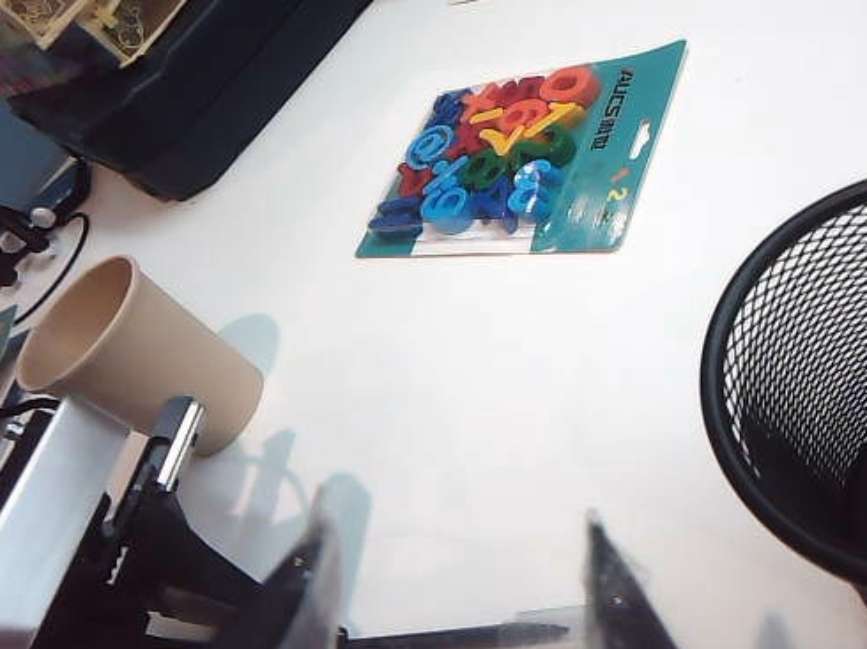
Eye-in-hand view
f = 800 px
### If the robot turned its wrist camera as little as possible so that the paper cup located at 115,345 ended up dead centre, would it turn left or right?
left

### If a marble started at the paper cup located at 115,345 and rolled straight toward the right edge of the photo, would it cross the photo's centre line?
yes

